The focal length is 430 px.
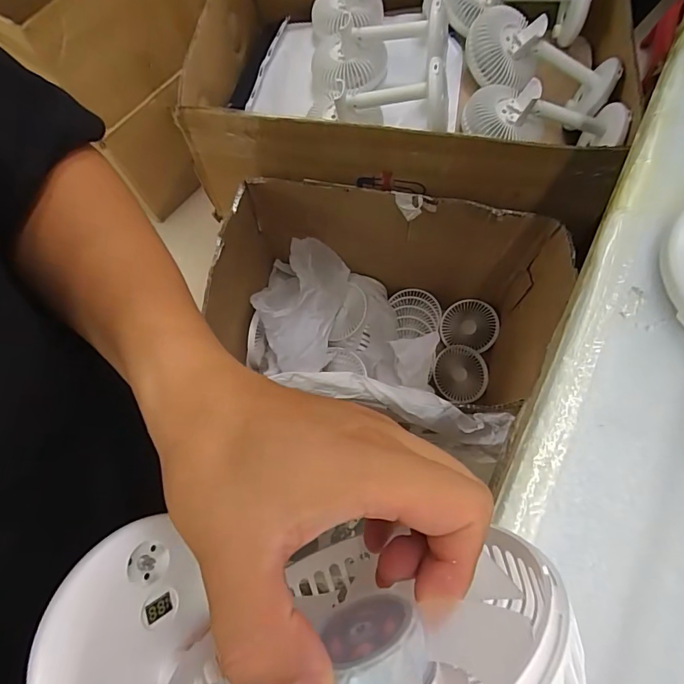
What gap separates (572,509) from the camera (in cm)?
21.7

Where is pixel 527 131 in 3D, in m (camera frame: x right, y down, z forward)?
(0.296, -0.334, 0.677)

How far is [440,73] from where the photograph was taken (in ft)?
1.99

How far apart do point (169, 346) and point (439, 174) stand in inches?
23.85

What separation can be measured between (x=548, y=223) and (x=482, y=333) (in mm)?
376

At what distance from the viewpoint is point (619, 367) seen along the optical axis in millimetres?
239

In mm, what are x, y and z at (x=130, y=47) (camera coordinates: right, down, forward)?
(-429, -599, 885)

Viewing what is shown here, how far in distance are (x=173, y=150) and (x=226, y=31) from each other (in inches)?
14.30

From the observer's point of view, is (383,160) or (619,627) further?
(383,160)

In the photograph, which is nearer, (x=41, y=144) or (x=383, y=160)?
(x=41, y=144)

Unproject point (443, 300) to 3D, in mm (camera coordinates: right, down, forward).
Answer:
(236, -95, 984)

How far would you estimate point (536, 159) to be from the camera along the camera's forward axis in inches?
24.37

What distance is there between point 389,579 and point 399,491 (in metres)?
0.04

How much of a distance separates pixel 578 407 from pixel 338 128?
0.55 m

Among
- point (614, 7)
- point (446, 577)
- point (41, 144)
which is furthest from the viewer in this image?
point (614, 7)

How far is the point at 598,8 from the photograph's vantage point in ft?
2.43

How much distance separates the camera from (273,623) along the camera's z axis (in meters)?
0.12

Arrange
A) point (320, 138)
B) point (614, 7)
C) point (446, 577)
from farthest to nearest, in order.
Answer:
point (614, 7) > point (320, 138) > point (446, 577)

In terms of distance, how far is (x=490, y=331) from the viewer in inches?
39.20

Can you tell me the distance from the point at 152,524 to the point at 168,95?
1040mm

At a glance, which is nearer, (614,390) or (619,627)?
(619,627)

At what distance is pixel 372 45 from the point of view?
719mm

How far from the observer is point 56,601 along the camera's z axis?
0.20 m
